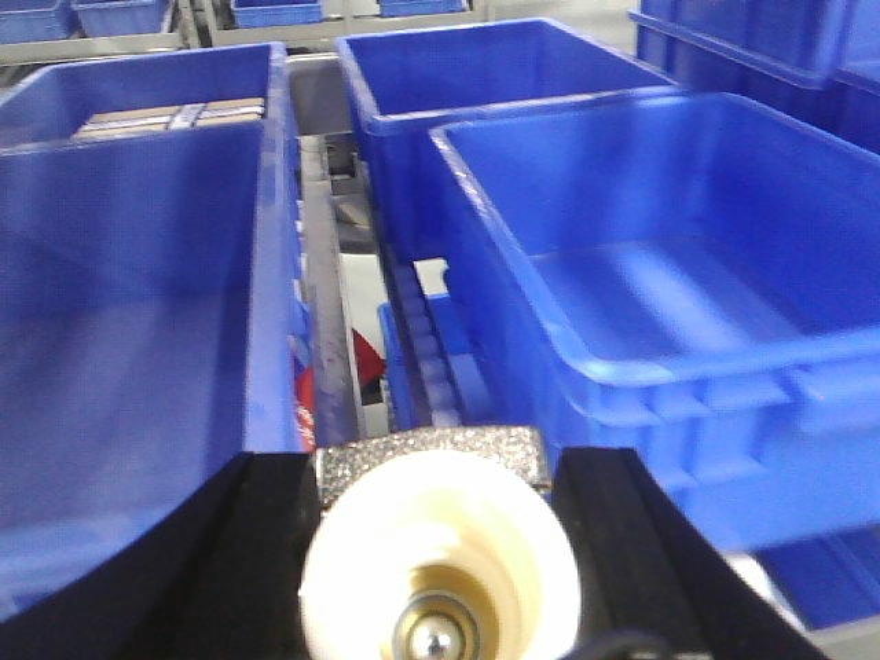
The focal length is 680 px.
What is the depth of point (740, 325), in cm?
64.0
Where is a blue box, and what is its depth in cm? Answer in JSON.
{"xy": [660, 275], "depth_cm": 71.6}
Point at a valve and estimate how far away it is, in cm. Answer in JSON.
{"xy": [440, 550], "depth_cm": 11.3}
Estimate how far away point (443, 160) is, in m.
0.613
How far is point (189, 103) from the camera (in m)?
1.031
